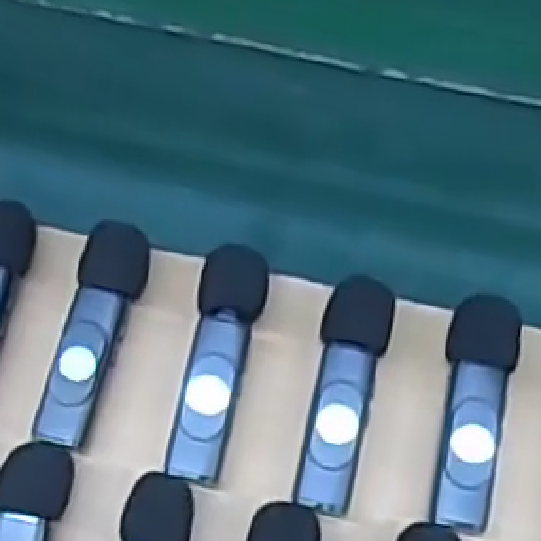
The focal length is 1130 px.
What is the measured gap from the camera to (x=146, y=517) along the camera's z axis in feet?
0.961

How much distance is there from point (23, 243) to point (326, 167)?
94 mm

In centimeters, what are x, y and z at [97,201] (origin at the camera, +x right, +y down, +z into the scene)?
(-5.2, -2.1, 33.8)

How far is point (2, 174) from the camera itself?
0.344 m

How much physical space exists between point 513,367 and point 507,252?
1.64 inches

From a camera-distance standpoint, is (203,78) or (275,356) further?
(203,78)

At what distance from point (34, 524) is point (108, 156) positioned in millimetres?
117

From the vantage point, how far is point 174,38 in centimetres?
37.4

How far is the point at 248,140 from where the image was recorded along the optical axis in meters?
0.350

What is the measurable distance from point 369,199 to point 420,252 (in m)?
0.022

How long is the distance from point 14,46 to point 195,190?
0.083 metres

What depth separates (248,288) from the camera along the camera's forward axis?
31.7 centimetres

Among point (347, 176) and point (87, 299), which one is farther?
point (347, 176)

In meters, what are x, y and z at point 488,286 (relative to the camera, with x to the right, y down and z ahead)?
(0.064, 0.005, 0.334)

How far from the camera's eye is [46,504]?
292 millimetres

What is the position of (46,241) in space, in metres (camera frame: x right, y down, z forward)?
(-0.065, -0.009, 0.328)

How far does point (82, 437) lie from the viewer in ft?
0.996

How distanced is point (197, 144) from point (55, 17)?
7.3 centimetres

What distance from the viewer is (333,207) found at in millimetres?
341

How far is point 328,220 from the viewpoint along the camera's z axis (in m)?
0.339
